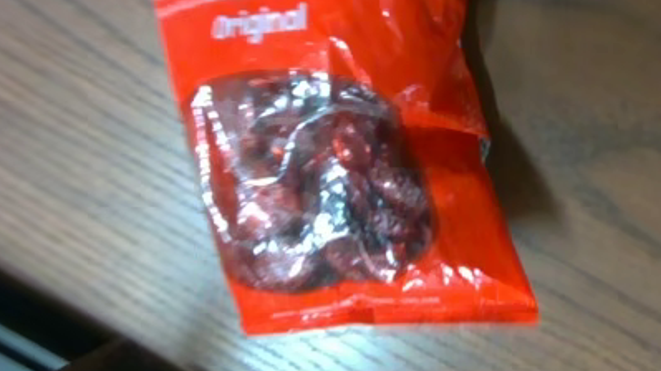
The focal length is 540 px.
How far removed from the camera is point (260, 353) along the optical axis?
0.226m

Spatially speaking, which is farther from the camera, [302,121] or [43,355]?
[43,355]

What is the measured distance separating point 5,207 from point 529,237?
210 millimetres

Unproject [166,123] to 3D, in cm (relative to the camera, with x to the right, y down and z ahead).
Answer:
(-6.0, -2.3, 20.8)

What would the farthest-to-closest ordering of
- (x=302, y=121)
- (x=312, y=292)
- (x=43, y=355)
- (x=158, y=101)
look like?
(x=43, y=355) → (x=158, y=101) → (x=312, y=292) → (x=302, y=121)

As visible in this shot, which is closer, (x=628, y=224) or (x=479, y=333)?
(x=628, y=224)

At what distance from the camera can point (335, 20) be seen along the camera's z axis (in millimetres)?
147

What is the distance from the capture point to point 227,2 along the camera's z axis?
0.525 ft

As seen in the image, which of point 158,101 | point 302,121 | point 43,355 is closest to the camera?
point 302,121

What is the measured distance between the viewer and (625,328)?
0.181m

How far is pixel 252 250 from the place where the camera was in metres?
0.181

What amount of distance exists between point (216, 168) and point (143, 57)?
0.192ft

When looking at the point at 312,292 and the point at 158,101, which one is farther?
the point at 158,101

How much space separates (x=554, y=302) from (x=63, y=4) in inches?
8.13

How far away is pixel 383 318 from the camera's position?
0.177m

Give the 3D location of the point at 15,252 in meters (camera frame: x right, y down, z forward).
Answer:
(-0.131, 0.028, 0.244)

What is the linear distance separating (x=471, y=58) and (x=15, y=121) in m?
0.177

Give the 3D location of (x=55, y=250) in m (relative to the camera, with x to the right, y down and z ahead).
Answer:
(-0.113, 0.027, 0.238)

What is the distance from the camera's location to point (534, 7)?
6.35 inches

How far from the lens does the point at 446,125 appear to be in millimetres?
156

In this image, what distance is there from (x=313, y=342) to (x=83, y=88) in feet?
0.427

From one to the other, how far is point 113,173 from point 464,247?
0.140 metres

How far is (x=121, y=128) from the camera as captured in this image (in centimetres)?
21.3
